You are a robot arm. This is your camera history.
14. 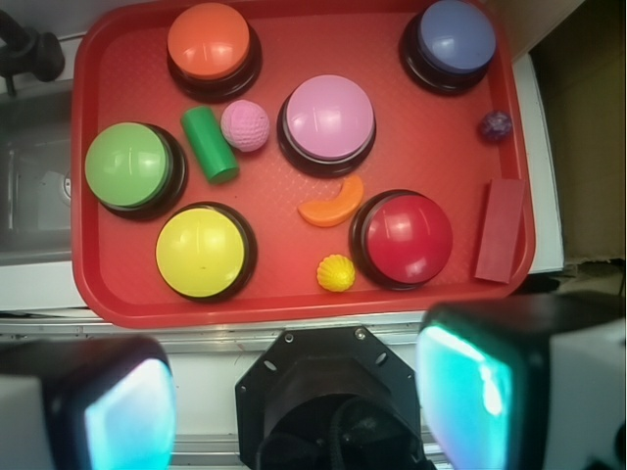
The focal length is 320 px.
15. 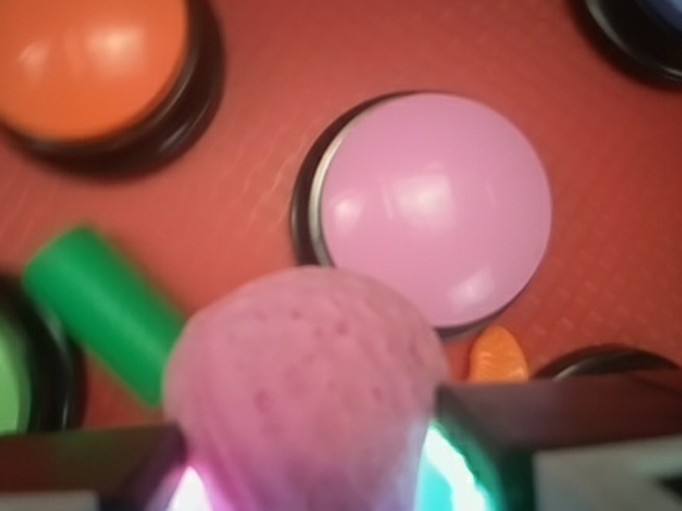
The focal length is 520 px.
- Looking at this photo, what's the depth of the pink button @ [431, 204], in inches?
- 6.2 in
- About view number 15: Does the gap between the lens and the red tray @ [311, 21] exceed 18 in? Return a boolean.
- false
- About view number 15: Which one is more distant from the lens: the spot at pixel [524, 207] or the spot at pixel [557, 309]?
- the spot at pixel [557, 309]
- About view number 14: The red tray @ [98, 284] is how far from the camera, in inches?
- 10.9 in
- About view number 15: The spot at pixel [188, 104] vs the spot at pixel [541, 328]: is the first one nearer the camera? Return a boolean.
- true
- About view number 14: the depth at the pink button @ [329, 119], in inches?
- 10.2 in
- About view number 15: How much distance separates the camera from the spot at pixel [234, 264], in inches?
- 7.3 in
